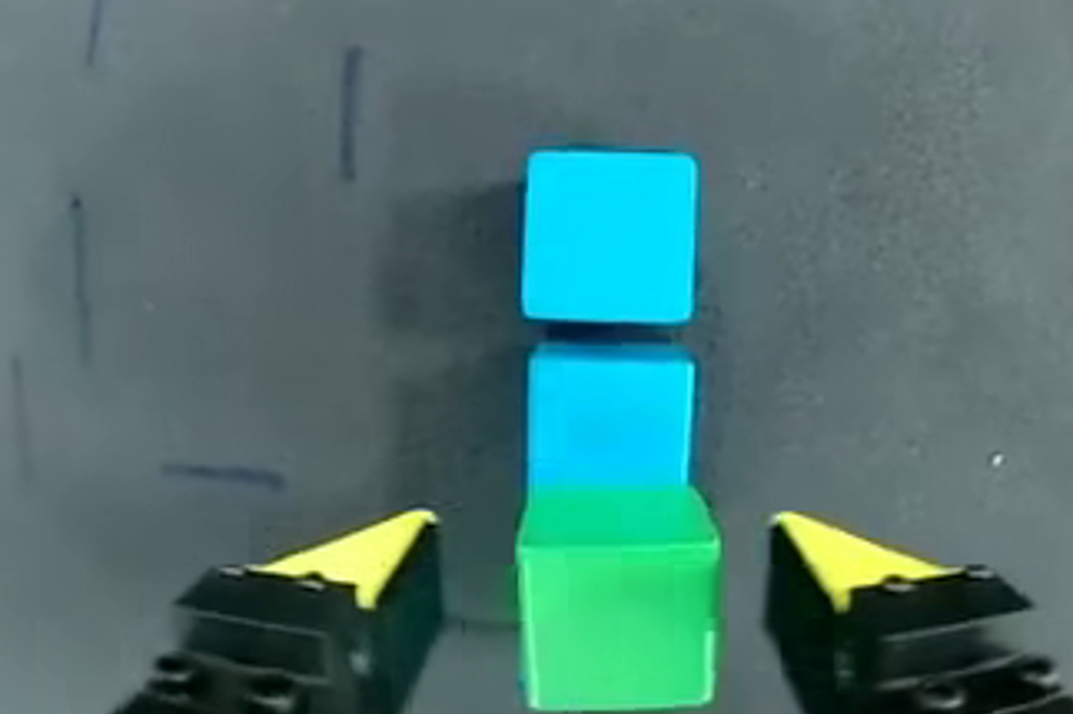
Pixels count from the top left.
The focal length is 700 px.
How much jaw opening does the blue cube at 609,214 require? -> 1.2 inches
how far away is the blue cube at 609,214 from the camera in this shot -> 4.8 inches
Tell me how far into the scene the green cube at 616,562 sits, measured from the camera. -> 3.7 inches
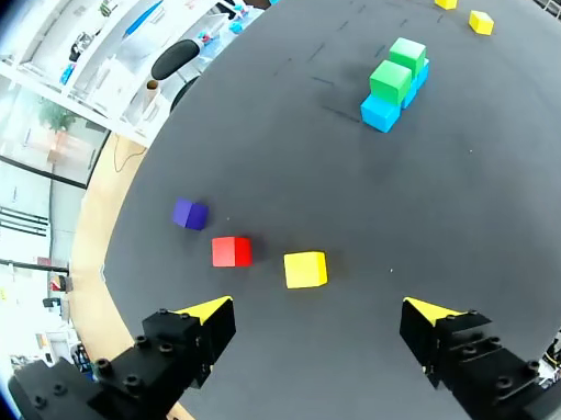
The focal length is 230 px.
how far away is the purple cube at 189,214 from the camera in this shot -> 9.6 inches
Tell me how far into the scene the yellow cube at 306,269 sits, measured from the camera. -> 7.6 inches
